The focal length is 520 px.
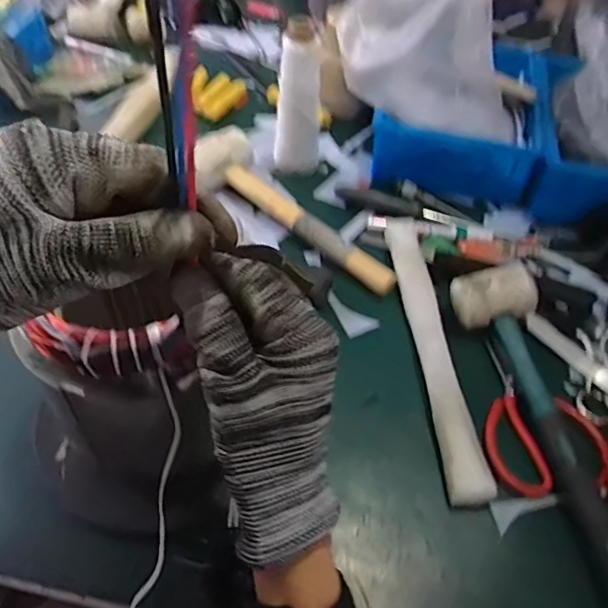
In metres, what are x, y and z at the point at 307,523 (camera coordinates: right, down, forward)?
(0.001, 0.093, 0.222)

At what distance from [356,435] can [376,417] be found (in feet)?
0.077

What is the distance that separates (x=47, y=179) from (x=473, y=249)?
479 mm

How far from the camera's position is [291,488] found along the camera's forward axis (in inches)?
8.83

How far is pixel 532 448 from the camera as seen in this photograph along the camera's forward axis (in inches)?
16.36

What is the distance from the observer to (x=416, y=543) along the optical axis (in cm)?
37.7

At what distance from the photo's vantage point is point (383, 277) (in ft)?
1.719

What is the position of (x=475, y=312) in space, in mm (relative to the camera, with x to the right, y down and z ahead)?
(157, 8, 482)

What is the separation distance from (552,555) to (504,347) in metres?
0.188

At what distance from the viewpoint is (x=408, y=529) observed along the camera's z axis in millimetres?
385

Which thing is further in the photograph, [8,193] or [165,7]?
[165,7]

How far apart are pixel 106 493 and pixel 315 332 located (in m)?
0.247

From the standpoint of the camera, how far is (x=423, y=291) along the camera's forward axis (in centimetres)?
51.7

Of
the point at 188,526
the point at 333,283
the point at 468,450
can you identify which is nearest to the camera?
the point at 188,526

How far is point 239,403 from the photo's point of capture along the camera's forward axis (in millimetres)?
221

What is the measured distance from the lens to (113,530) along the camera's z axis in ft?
1.217

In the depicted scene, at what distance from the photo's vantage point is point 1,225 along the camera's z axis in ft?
0.572

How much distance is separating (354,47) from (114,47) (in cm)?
43.7

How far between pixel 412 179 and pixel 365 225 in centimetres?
9.6

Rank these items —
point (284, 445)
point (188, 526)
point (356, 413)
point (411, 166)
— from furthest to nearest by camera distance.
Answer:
point (411, 166) > point (356, 413) > point (188, 526) > point (284, 445)

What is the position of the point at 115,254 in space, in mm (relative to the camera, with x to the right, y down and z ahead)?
(-68, -18, 188)

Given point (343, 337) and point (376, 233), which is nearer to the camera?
point (343, 337)
